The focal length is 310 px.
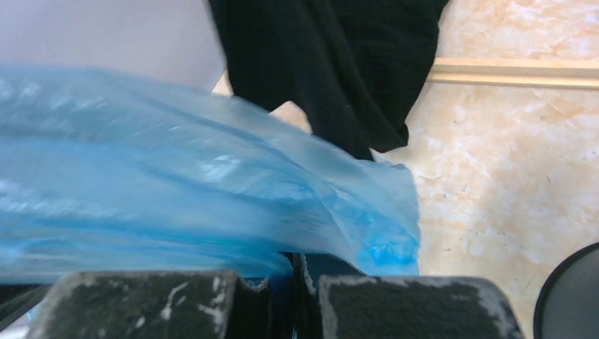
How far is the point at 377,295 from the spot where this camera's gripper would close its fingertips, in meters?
0.118

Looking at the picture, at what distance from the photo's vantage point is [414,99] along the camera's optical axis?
43.3cm

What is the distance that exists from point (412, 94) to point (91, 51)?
0.510 metres

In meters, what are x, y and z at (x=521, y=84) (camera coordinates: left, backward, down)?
(-0.297, -0.404, -0.117)

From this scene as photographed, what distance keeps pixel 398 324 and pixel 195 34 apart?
2.304 ft

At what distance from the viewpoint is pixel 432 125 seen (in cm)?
43.7

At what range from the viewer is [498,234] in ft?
1.182

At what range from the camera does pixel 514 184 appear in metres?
0.372

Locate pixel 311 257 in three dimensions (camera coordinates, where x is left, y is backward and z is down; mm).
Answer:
(-3, -86, 24)

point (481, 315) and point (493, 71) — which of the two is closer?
point (481, 315)

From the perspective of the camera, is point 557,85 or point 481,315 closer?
point 481,315

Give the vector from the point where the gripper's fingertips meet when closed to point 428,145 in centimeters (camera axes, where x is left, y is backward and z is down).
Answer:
(-18.5, -28.0, -5.7)

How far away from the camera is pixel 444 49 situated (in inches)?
18.59

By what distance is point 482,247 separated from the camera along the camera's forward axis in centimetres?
36.2

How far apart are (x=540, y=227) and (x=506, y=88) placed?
192 millimetres

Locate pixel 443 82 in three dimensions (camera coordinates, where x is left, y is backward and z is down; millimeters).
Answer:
(-213, -450, -132)

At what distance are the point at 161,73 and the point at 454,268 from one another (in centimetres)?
60.4

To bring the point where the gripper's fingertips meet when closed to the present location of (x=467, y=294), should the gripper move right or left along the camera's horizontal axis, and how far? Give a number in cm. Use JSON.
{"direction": "right", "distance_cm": 2.2}

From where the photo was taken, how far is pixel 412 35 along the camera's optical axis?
45.2cm

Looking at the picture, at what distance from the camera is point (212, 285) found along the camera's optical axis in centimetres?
3.3

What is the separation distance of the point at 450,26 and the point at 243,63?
1.432 feet

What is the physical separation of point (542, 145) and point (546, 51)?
14.4 cm

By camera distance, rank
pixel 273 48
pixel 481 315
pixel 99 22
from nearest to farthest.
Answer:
1. pixel 481 315
2. pixel 273 48
3. pixel 99 22

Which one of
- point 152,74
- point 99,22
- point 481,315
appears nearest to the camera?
point 481,315

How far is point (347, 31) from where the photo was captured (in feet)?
1.686

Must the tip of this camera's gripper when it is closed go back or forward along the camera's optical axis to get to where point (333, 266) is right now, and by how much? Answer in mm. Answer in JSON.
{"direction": "back", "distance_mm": 69}

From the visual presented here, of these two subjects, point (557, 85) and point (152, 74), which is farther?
point (152, 74)
